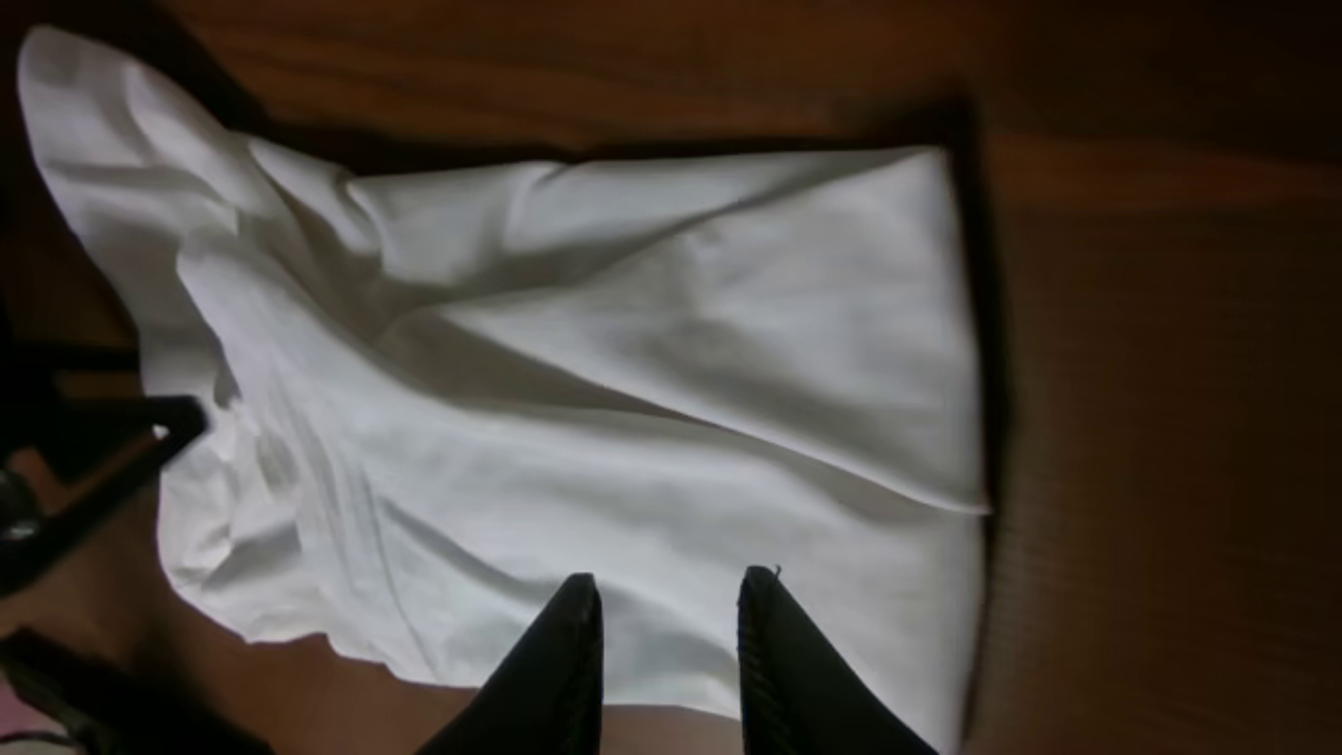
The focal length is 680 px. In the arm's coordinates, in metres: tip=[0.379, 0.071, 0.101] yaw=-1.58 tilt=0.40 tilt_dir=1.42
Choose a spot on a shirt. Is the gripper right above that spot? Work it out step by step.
Shirt: pixel (628, 359)
Spot straight below the gripper: (809, 382)
Error right in the picture ≈ -0.050 m
Error up in the picture ≈ 0.002 m
Picture right, in the arm's axes = (cos(yaw), sin(yaw)) = (cos(-1.58), sin(-1.58)) = (-0.009, -1.000)
Picture up, in the arm's axes = (-sin(yaw), cos(yaw)) = (1.000, -0.009)
Move = error right · picture right + error up · picture up = -0.050 · (-0.009, -1.000) + 0.002 · (1.000, -0.009) = (0.002, 0.050) m
Target = tip + move = (0.379, 0.071) + (0.002, 0.050) = (0.381, 0.121) m
Distance to move = √(0.002² + 0.050²) = 0.050 m
Lined up (within 0.02 m)? 0.050 ≥ 0.02, so no
